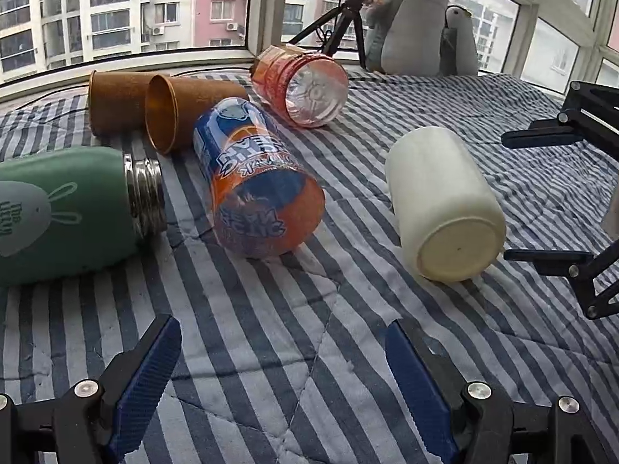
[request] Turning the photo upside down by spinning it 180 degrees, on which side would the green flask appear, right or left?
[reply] right
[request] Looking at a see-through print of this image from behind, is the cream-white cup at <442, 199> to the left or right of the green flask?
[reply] left
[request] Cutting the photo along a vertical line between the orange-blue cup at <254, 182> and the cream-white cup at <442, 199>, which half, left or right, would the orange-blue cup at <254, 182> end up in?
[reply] left
